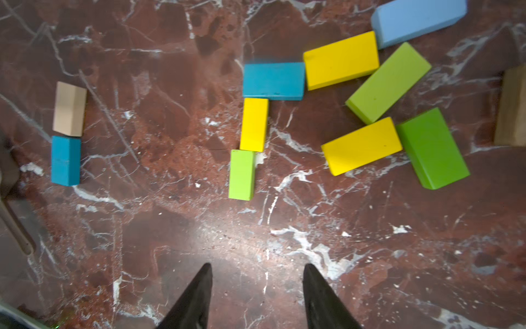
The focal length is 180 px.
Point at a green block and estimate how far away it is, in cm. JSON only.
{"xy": [406, 66], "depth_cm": 15.7}
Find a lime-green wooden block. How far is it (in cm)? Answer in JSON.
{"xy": [242, 158], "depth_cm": 19.6}
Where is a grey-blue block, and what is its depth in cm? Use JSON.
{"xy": [64, 145], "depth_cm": 24.0}
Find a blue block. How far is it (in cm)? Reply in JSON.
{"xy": [272, 81], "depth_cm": 18.1}
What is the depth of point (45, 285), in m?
0.291
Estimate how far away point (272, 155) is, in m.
0.202
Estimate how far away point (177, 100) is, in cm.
21.9
